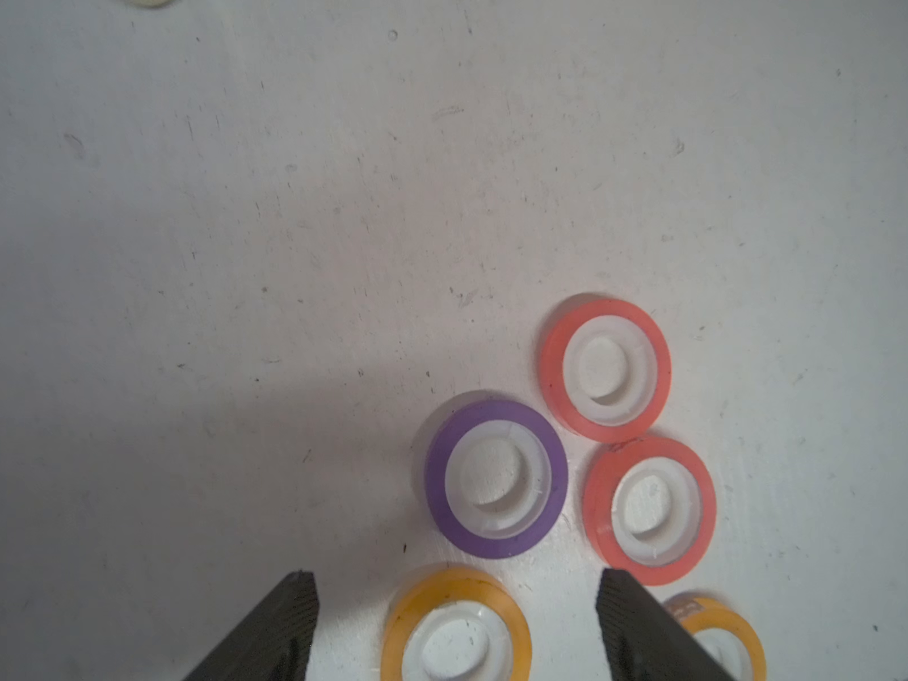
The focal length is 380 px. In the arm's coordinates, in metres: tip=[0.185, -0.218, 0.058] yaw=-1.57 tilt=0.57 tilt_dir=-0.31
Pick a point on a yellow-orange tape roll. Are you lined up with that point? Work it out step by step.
Yellow-orange tape roll: pixel (442, 599)
Spot straight below the gripper: (404, 512)
Error right in the picture: about 0.013 m
Error up in the picture: about -0.028 m
Picture right, in the arm's axes = (cos(yaw), sin(yaw)) = (cos(-1.57), sin(-1.57)) = (0.001, -1.000)
Picture up, in the arm's axes = (-sin(yaw), cos(yaw)) = (1.000, 0.001)
Move = error right * picture right + error up * picture up = 0.013 * (0.001, -1.000) + (-0.028) * (1.000, 0.001) = (-0.028, -0.013) m
Goal = tip + move = (0.185, -0.218) + (-0.028, -0.013) = (0.157, -0.231) m
Length of the move = sqrt((-0.028)^2 + (-0.013)^2) = 0.031 m
Lined up (within 0.02 m)? 0.031 >= 0.02, so no
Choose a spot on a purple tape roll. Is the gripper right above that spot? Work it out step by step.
Purple tape roll: pixel (499, 528)
Spot straight below the gripper: (404, 512)
Error right in the picture: about 0.035 m
Error up in the picture: about -0.007 m
Picture right, in the arm's axes = (cos(yaw), sin(yaw)) = (cos(-1.57), sin(-1.57)) = (0.001, -1.000)
Picture up, in the arm's axes = (-sin(yaw), cos(yaw)) = (1.000, 0.001)
Move = error right * picture right + error up * picture up = 0.035 * (0.001, -1.000) + (-0.007) * (1.000, 0.001) = (-0.007, -0.035) m
Goal = tip + move = (0.185, -0.218) + (-0.007, -0.035) = (0.178, -0.253) m
Length of the move = sqrt((-0.007)^2 + (-0.035)^2) = 0.036 m
Lined up (within 0.02 m)? 0.036 >= 0.02, so no
